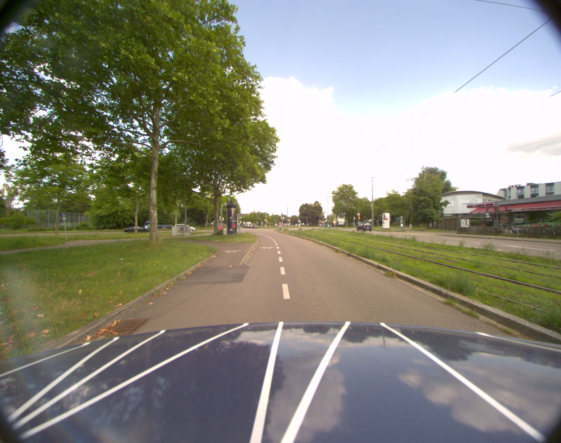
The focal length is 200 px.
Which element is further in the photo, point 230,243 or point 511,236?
point 511,236

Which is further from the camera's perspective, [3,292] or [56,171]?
[56,171]

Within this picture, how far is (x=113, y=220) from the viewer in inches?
1962

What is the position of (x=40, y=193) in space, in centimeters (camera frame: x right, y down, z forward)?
(-3125, -393, 2553)

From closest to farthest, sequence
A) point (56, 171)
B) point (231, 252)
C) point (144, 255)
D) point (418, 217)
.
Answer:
point (144, 255) → point (231, 252) → point (56, 171) → point (418, 217)

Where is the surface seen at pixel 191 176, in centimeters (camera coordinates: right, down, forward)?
(-846, -439, 1844)

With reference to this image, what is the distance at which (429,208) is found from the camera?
34.7 meters

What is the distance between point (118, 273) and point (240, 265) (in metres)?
3.80

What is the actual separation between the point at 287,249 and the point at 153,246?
24.7 feet

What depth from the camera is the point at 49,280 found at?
17.0 feet

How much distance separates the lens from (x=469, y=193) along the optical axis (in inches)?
1965

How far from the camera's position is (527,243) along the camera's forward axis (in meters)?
15.8

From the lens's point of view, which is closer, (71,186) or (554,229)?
(554,229)

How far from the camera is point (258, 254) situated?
10633mm

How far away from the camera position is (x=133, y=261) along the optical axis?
24.9 ft

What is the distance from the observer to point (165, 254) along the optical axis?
29.5 ft

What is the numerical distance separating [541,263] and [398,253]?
4589mm

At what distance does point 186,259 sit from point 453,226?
4509 centimetres

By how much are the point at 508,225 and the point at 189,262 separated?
41.3 meters

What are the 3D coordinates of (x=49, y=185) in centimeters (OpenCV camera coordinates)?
(-3381, -557, 2875)

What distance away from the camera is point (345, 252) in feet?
32.4

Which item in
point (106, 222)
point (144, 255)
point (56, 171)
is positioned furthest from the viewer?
point (106, 222)

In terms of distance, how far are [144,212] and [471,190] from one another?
87.6 metres
